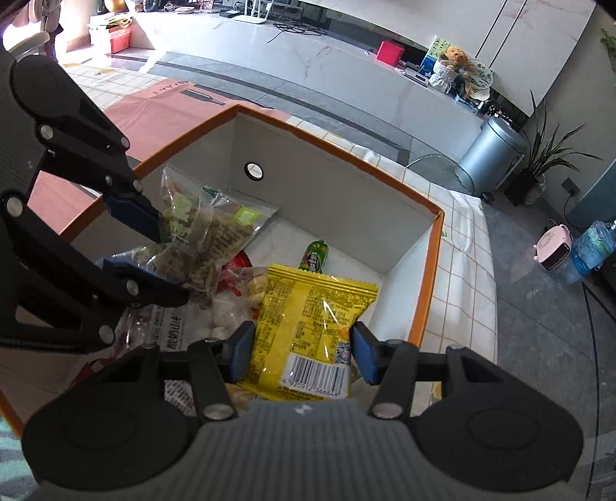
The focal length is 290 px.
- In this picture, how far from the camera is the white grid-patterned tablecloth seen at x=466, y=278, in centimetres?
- The depth is 34.1 centimetres.
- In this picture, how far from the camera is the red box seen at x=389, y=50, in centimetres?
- The depth is 126.3 centimetres.
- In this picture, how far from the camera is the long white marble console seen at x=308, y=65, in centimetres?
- The depth is 136.4 centimetres.
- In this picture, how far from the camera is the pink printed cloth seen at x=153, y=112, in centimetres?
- The depth is 37.1 centimetres.
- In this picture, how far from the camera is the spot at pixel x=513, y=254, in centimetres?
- The depth is 114.9 centimetres.
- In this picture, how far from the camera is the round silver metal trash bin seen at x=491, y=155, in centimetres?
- The depth is 114.4 centimetres.
